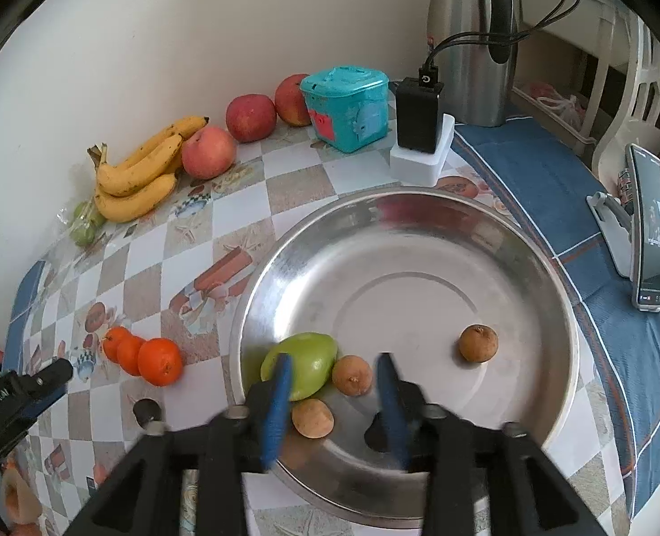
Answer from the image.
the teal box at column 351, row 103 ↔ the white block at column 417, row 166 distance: 0.093m
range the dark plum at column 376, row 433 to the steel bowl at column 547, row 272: 0.159m
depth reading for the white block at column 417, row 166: 0.240m
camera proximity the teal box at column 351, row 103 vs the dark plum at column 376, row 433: the dark plum
